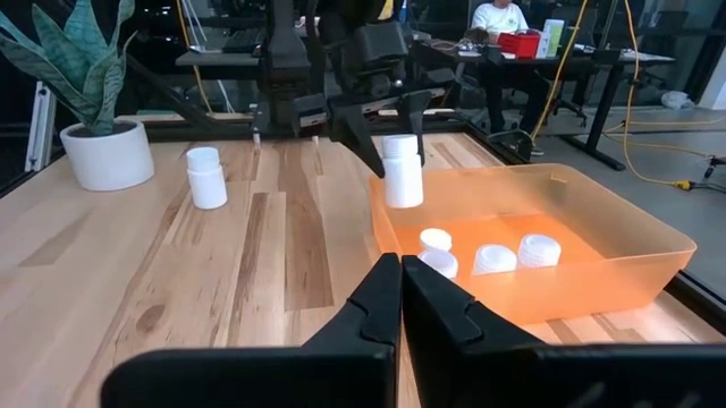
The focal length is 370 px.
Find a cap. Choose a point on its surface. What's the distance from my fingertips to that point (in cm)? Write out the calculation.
Where the fingertips would meet: at (405, 267), depth ~ 10.9 cm
Cap: at (396, 144), depth ~ 36.0 cm
Ahead = object depth - fingertip depth = 36.0 - 10.9 = 25.1 cm
Right of the fingertips ~ 1.6 cm
Down from the fingertips ~ -7.8 cm
Total distance = sqrt(ahead**2 + right**2 + down**2) = sqrt(25.1**2 + 1.6**2 + (-7.8)**2) = 26.3 cm
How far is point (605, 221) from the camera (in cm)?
39.8
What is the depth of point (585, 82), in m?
3.460
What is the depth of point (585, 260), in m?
0.394
